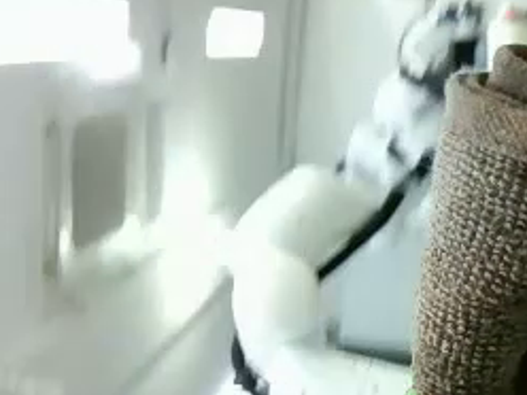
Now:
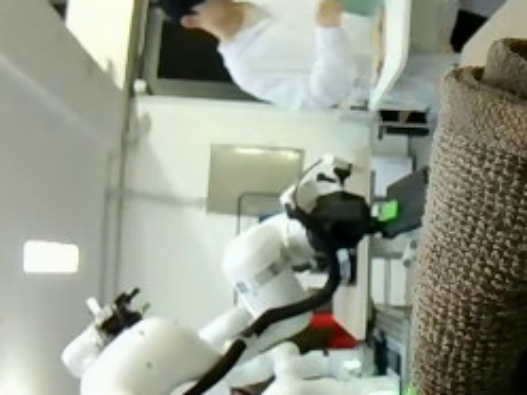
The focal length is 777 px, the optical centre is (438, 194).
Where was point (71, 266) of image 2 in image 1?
[253, 49]
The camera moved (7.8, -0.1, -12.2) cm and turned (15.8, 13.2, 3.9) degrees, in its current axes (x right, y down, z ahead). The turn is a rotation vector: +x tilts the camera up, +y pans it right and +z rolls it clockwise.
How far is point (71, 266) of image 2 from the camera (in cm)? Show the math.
In image 1: (253, 49)
Lens distortion: too large to triangulate
Depth ≈ 459.3 cm
